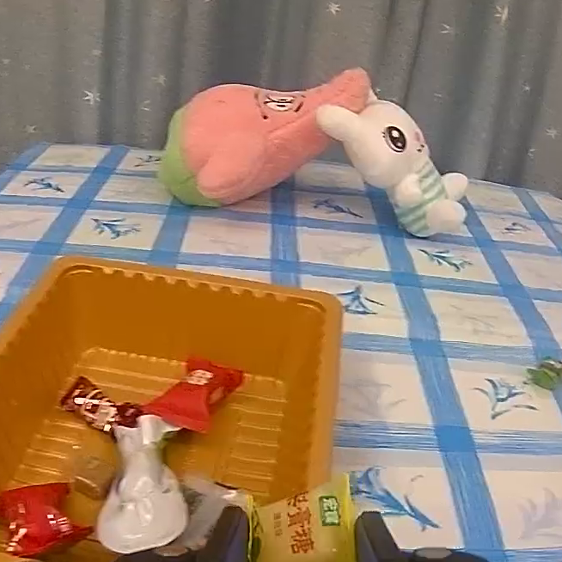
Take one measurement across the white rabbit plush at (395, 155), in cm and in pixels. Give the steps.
Actual span: about 16.2 cm
Opposite edges: (360, 113), (457, 229)
Apparent span = sqrt((457 - 360)^2 + (229 - 113)^2) = 151 px
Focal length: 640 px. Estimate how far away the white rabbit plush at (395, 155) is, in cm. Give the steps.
Distance = focal length * actual span / apparent span = 640 * 16.2 / 151 = 68.7 cm
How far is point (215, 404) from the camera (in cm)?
44.5
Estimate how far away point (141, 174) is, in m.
0.763
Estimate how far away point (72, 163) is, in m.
0.777
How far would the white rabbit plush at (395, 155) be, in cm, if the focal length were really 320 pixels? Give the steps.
Distance = focal length * actual span / apparent span = 320 * 16.2 / 151 = 34.3 cm
